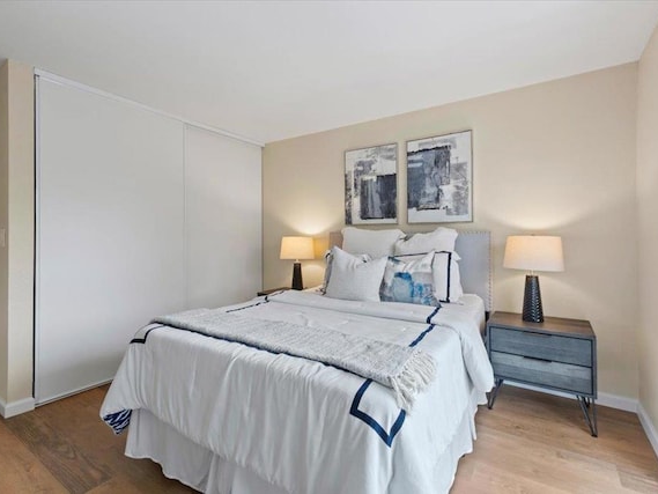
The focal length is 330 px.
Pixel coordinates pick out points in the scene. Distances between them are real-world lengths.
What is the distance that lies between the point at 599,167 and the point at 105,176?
3.79 meters

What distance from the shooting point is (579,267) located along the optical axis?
238 cm

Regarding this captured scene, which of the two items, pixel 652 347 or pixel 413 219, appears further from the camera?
pixel 413 219

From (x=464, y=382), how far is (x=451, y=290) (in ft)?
2.70

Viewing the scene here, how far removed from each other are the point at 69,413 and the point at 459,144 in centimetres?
359

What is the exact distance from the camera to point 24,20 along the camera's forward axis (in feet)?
6.27

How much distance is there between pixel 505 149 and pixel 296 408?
99.3 inches

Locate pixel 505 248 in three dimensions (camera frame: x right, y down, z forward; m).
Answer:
(1.38, 0.01, 2.55)

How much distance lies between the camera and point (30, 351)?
8.02 feet

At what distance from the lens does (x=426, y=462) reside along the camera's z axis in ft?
3.54

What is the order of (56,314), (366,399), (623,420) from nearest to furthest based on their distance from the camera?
(366,399), (623,420), (56,314)

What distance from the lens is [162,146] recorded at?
3.20 m

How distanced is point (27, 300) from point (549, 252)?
11.8ft

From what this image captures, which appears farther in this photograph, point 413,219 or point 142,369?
point 413,219

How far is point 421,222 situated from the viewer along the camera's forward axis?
9.93 feet

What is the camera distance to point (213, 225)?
3.68m

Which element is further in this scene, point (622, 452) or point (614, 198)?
point (614, 198)

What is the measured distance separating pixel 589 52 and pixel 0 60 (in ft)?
13.0

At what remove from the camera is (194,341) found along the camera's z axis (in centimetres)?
160

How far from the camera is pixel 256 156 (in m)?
4.17

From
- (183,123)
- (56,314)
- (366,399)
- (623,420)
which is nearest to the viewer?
(366,399)

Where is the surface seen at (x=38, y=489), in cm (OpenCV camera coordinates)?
(-139, 117, 165)

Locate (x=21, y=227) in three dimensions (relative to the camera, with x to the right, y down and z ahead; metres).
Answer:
(-2.13, -0.14, 2.38)
